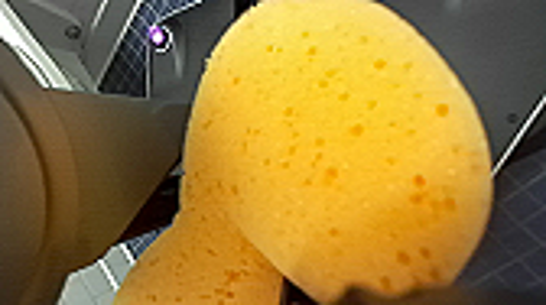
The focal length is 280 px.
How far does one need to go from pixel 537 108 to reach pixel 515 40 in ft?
0.275

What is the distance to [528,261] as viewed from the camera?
0.506 metres

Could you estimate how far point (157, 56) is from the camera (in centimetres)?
59.6

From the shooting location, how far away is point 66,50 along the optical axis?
2.785 ft

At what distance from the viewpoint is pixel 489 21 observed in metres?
0.336

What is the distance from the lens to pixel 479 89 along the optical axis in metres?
0.342

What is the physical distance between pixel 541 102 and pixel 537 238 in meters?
0.335

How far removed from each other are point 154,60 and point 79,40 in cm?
46.1

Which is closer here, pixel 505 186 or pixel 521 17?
pixel 521 17

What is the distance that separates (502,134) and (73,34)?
1.049 m

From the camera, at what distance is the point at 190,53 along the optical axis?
56.0 cm

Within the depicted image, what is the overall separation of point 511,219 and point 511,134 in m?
0.284

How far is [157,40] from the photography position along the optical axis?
571 millimetres

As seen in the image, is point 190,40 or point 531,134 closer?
point 531,134

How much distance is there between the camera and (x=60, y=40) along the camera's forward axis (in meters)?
0.822

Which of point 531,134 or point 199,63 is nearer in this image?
point 531,134

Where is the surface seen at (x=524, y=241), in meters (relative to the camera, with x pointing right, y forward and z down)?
(0.469, 0.509, 0.157)

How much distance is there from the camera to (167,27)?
1.874 ft

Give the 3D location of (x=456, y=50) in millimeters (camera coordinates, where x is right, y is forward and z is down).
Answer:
(239, 351, -131)

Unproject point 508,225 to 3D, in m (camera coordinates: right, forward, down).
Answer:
(0.444, 0.513, 0.129)

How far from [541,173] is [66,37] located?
1.190 meters
